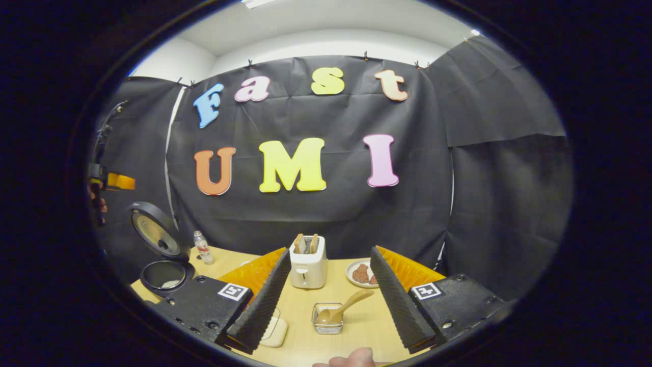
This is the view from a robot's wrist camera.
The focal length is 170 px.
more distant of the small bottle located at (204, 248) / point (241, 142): point (241, 142)
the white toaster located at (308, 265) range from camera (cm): 47
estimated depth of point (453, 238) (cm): 70
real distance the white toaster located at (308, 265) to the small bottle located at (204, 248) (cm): 51
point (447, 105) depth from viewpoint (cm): 72
